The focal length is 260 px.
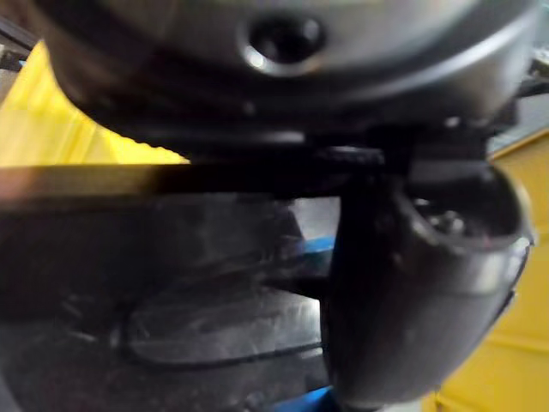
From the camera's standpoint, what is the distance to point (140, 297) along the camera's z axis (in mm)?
77

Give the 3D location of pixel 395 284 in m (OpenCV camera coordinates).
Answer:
(0.021, 0.013, 0.051)

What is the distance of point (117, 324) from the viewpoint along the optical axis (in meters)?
0.080

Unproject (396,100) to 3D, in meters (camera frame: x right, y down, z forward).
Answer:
(0.020, -0.021, 0.046)

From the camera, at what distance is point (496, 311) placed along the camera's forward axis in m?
0.049

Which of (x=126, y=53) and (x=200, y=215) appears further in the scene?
(x=200, y=215)

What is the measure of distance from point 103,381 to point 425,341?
10.3 cm

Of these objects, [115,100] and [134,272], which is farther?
[134,272]

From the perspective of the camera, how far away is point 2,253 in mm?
62

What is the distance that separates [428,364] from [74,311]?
0.313 feet

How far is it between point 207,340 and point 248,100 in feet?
0.263

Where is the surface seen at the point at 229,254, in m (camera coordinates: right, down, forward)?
(-0.017, 0.010, 0.076)

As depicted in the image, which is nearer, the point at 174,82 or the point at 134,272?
the point at 174,82

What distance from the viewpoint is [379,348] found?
0.060 meters

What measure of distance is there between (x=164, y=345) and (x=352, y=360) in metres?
0.063

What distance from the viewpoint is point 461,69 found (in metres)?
0.043

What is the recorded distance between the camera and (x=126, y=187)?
65mm

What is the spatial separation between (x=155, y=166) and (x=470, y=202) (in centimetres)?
7.6

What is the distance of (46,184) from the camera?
0.062 m

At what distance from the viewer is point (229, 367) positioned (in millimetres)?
97
